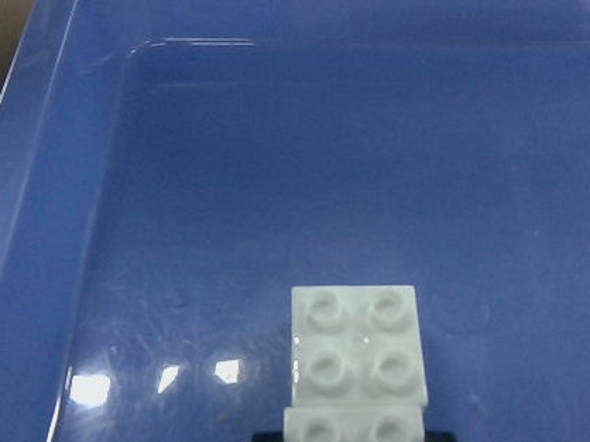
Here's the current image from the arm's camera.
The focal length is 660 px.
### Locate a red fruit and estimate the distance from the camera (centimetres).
I can't find the red fruit in this picture.

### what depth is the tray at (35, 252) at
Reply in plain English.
Measured from the camera, the tray at (35, 252) is 18.4 centimeters away.

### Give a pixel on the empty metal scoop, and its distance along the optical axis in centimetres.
This photo doesn't show any empty metal scoop.

